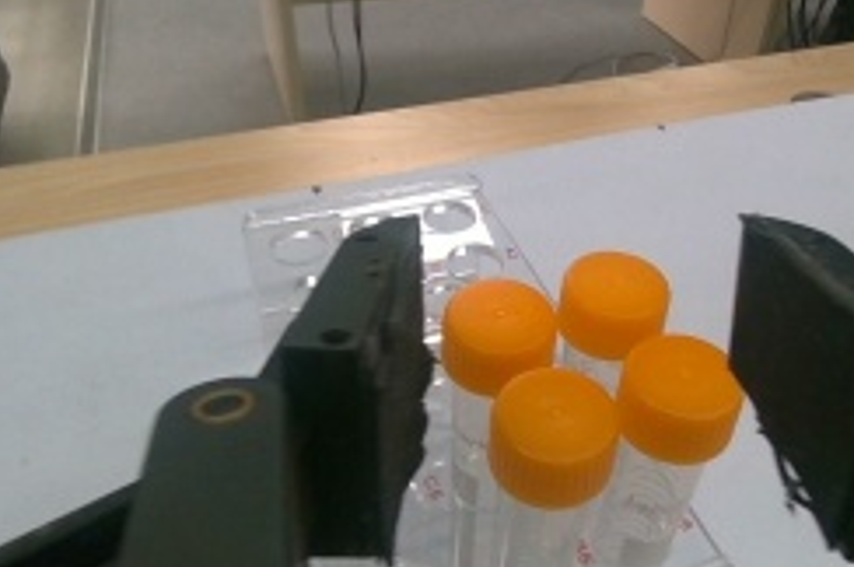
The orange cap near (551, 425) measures 0.020 metres across.
